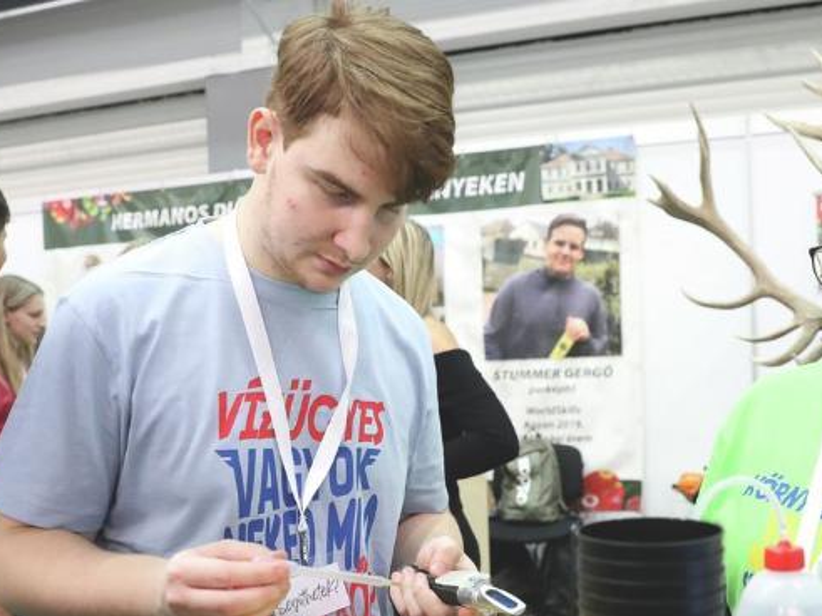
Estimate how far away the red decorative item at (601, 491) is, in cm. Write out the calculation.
Edge pixels: (583, 491), (625, 491)
True size ≈ 20.9 cm
Size in pixels = 625 − 583 = 42 px
Focal length ≈ 910 px
Depth = focal length × true size ÷ size in pixels = 910 × 20.9 ÷ 42 = 452.8 cm
